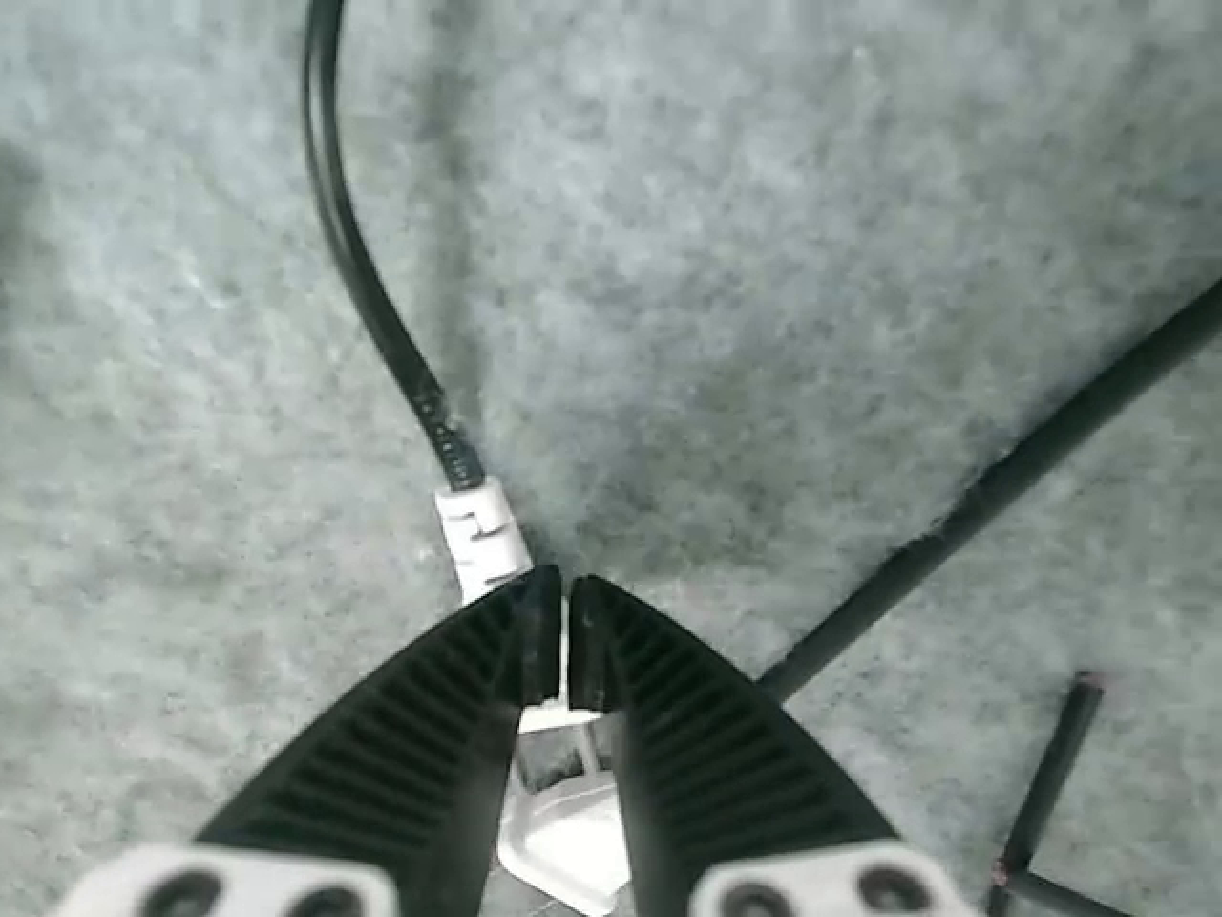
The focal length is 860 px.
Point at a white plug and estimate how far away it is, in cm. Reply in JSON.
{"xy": [480, 535], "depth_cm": 13.0}
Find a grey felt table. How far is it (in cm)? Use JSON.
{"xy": [860, 230], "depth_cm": 11.3}
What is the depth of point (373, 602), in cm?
14.2
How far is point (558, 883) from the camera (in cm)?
15.9
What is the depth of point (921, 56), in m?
0.104
